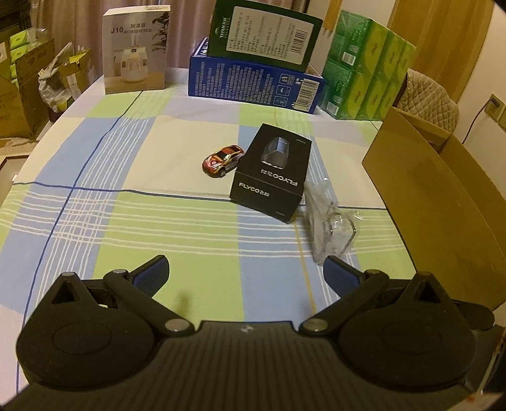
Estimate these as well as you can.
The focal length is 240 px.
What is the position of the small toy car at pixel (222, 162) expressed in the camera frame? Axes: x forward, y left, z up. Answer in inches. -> (12.0, 1.3, 2.0)
